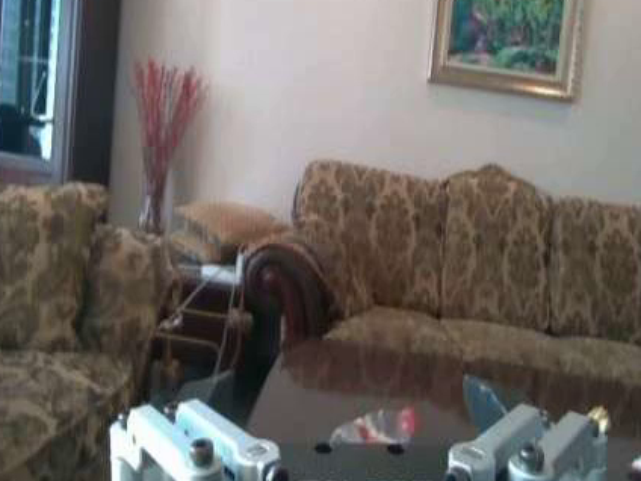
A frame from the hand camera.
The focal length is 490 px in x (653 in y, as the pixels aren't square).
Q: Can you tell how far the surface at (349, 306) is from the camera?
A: about 206 centimeters
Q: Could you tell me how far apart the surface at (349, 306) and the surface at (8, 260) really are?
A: about 123 centimeters
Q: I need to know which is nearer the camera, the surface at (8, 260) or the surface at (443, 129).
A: the surface at (8, 260)
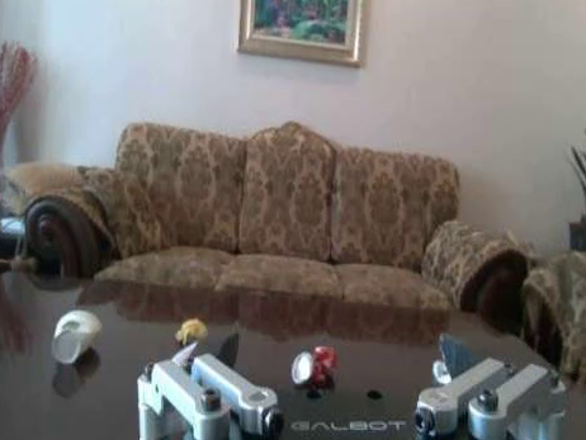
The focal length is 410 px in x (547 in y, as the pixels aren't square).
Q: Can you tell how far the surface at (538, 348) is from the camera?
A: about 177 centimeters
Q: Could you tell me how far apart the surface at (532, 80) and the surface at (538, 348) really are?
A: about 155 centimeters
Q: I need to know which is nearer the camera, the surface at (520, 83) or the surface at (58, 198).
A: the surface at (58, 198)
